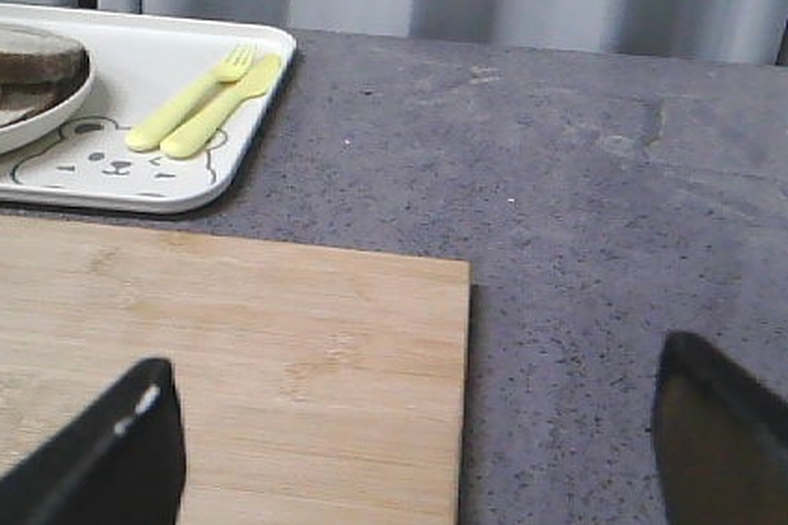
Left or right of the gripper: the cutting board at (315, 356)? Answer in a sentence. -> The side of the gripper that the cutting board at (315, 356) is on is the left.
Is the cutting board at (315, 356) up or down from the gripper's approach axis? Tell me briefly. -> It's down in the gripper's frame.
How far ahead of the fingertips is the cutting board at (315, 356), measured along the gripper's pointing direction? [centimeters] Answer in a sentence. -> Projected onto the approach axis, the distance from the fingertips to the cutting board at (315, 356) comes to 23.3 centimeters.
